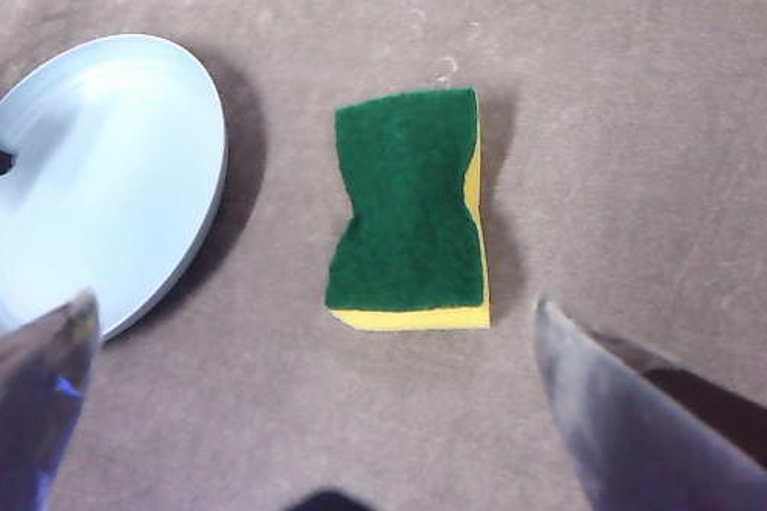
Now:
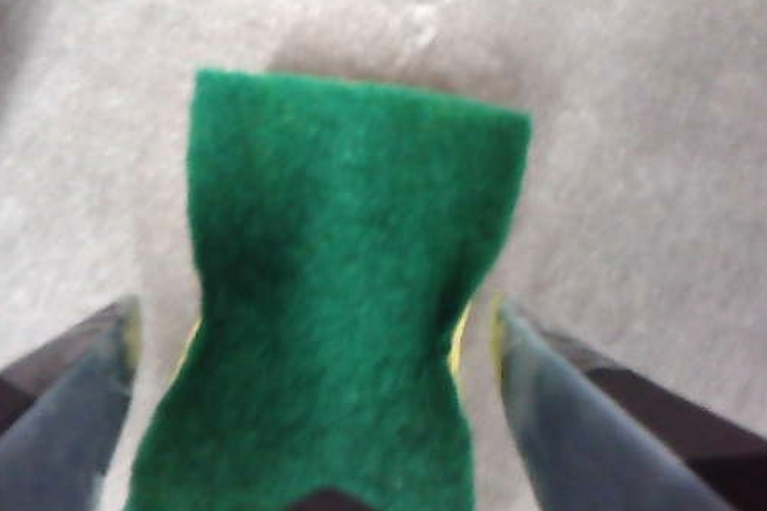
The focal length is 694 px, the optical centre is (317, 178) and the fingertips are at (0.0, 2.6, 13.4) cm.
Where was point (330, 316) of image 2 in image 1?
[404, 195]
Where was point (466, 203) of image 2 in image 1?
[452, 129]
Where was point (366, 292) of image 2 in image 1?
[416, 173]
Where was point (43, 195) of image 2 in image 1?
[283, 201]
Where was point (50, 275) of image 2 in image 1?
[289, 233]
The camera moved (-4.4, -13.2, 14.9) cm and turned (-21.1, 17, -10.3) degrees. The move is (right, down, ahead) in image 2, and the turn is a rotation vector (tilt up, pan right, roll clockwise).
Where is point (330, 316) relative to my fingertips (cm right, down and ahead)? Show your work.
In image 1: (404, 195)
Lens distortion: small
With the camera's turn undone = (404, 195) rotated by (21.1, -17, 10.3) degrees = (214, -75)
Shift in y = -75 − 316 = -391 px
Pixels from centre = -75 − 178 = -253 px
Depth = (focal length × move down − pixels from centre × move ahead) ÷ shift = (694 × (-13.2) − (-253) × 14.9) ÷ (-391) = (-9160.8 − (-3769.7)) ÷ (-391) = -5391.1 ÷ (-391) = 13.8 cm
Right of the camera = (x − centre x) × depth ÷ focal length = (330 − 317) × 13.8 ÷ 694 = 0.3 cm
Down from the camera = (y − centre y) × depth ÷ focal length = (316 − 178) × 13.8 ÷ 694 = 2.7 cm
From the fingertips = (right, down, depth) − fingertips = (0.3, 2.7, 13.8) − (0.0, 2.6, 13.4) = (0.3, 0.1, 0.4) cm
Between the fingers? yes
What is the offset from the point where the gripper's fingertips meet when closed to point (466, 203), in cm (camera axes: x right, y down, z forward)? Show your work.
In image 1: (452, 129)
Lens distortion: small
With the camera's turn undone = (452, 129) rotated by (21.1, -17, 10.3) degrees = (278, -136)
Shift in y = -136 − 203 = -339 px
Pixels from centre = -136 − 178 = -314 px
Depth = (focal length × move down − pixels from centre × move ahead) ÷ shift = (694 × (-13.2) − (-314) × 14.9) ÷ (-339) = (-9160.8 − (-4678.6)) ÷ (-339) = -4482.2 ÷ (-339) = 13.2 cm
Right of the camera = (x − centre x) × depth ÷ focal length = (466 − 317) × 13.2 ÷ 694 = 2.8 cm
Down from the camera = (y − centre y) × depth ÷ focal length = (203 − 178) × 13.2 ÷ 694 = 0.5 cm
From the fingertips = (right, down, depth) − fingertips = (2.8, 0.5, 13.2) − (0.0, 2.6, 13.4) = (2.8, -2.1, -0.2) cm
Between the fingers? no
